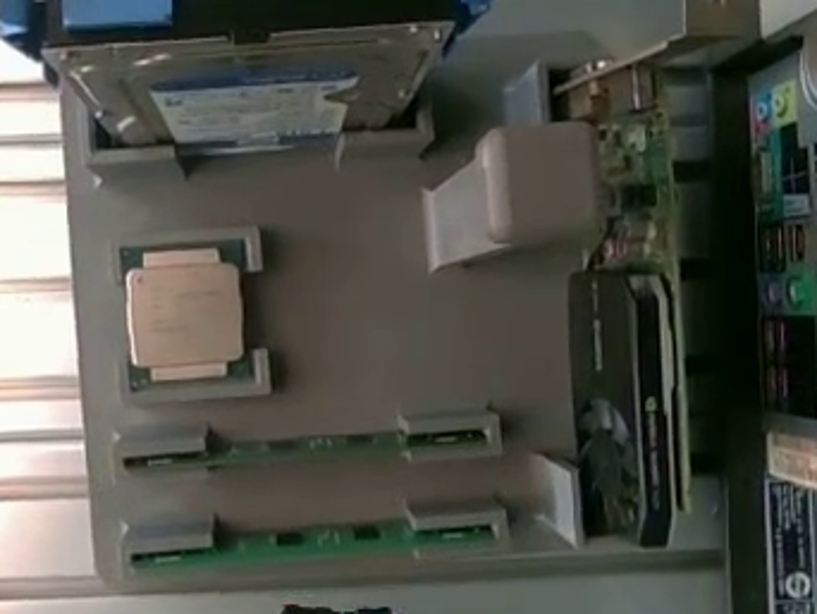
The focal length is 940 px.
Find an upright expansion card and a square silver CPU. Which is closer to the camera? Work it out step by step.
Upright expansion card: pixel (629, 400), depth ≈ 30.7 cm
Square silver CPU: pixel (189, 307), depth ≈ 35.9 cm
Compare the depths: 30.7 < 35.9
Closer to the camera: upright expansion card
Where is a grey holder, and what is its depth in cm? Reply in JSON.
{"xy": [357, 318], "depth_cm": 37.4}
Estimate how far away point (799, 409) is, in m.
0.342
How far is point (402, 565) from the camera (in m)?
0.378
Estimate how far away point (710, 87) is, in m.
0.370
